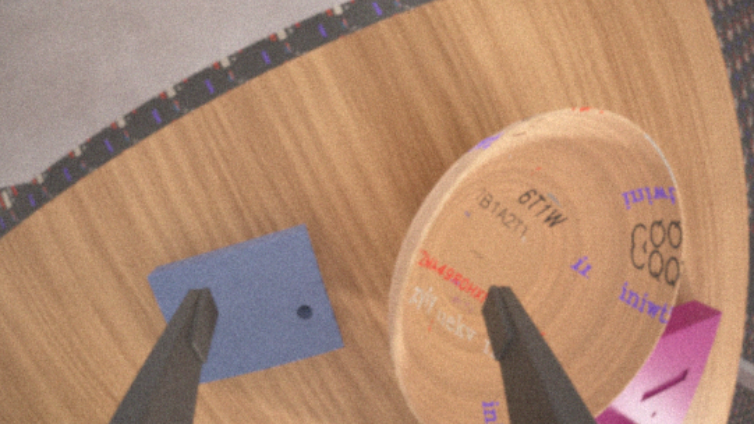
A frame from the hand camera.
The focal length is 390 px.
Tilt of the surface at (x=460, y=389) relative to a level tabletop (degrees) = 60 degrees
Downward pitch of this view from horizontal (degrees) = 74 degrees
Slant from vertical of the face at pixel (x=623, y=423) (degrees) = 89 degrees
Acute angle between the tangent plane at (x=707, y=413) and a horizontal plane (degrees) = 0 degrees
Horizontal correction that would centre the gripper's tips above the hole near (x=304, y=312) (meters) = 0.02 m
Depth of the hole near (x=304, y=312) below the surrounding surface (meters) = 0.01 m
